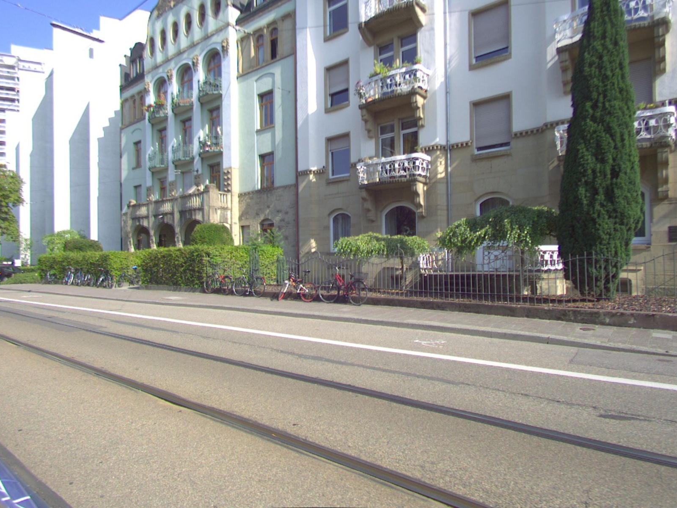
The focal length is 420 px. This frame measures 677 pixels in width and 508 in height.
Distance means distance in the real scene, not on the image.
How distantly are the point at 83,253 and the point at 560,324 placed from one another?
1184 inches

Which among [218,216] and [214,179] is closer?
[218,216]

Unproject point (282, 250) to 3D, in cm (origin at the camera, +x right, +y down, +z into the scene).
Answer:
(-304, -17, 2288)

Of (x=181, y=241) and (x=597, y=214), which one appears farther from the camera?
(x=181, y=241)

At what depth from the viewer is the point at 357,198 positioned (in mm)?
20066

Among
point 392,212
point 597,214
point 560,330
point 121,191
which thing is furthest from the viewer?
point 121,191

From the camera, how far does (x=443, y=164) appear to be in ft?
57.1

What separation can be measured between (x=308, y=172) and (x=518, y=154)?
999 centimetres

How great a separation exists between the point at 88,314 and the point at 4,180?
40.3m

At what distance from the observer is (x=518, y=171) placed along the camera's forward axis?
1579 centimetres

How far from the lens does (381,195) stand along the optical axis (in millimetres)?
18798

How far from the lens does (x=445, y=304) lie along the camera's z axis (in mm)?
10982

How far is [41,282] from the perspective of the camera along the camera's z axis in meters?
27.8

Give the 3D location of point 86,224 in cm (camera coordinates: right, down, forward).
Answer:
(-2717, -310, 4442)

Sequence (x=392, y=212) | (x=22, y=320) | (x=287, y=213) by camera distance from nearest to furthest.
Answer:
1. (x=22, y=320)
2. (x=392, y=212)
3. (x=287, y=213)

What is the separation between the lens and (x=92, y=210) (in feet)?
147

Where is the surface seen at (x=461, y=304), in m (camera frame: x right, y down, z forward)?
(3.09, 1.24, 10.75)

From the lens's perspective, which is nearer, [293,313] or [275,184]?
[293,313]

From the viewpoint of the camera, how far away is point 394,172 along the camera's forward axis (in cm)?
2010

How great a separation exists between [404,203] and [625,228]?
9.85 meters

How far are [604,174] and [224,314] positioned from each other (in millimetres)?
10032

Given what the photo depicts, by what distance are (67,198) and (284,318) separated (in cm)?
4295

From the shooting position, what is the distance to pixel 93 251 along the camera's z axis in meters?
29.4
